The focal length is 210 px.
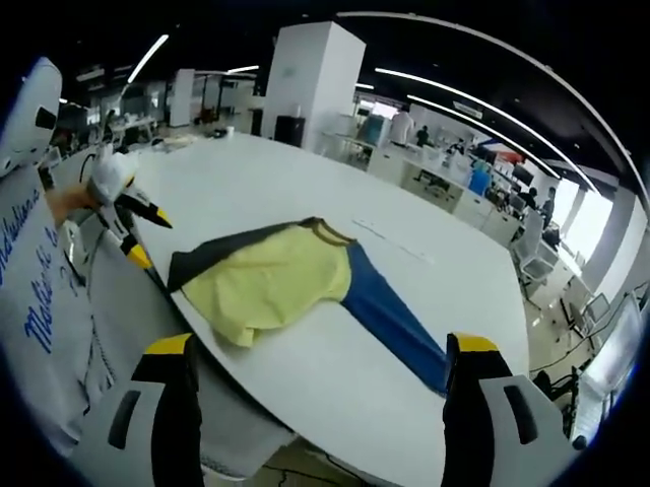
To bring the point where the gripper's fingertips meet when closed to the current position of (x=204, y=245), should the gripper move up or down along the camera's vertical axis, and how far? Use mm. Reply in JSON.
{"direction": "up", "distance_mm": 54}

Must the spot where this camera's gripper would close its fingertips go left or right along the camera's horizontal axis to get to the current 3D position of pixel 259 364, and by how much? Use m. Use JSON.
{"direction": "left", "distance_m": 0.108}

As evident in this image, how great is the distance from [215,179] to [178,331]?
68.2 cm

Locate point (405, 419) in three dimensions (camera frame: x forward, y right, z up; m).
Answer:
(0.238, 0.134, -0.279)

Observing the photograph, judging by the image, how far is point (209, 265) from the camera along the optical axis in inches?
15.57

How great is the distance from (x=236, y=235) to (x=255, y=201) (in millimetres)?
223

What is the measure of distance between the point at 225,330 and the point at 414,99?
22.794ft

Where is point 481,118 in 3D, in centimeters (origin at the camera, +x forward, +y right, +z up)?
(388.1, 438.2, 346.0)

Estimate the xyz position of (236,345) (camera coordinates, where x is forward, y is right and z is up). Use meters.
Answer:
(0.303, -0.139, -0.165)

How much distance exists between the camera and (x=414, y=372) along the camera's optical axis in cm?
31.2

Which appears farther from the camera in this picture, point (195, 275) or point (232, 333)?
point (195, 275)

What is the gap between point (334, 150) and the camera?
3.399m

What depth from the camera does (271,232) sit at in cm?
54.9

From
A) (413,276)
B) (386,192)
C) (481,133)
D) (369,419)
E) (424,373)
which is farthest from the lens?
(481,133)

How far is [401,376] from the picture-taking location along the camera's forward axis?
30.4 cm

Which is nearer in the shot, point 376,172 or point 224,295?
point 224,295

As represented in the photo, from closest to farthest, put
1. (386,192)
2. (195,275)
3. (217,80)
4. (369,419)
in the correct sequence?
(369,419) → (195,275) → (386,192) → (217,80)

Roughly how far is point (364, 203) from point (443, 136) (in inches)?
241.19

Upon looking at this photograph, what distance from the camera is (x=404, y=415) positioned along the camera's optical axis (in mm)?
245

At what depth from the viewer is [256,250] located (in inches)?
19.13

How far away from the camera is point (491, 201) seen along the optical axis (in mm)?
1808

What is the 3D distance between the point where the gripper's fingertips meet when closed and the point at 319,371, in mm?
226

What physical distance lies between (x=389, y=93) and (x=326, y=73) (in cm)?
390.6

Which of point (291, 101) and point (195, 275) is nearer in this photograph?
point (195, 275)

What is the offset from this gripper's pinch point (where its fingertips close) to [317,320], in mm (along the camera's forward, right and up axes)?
(252, -19, -84)

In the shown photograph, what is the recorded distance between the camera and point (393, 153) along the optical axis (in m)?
2.271

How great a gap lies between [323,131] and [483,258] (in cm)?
284.7
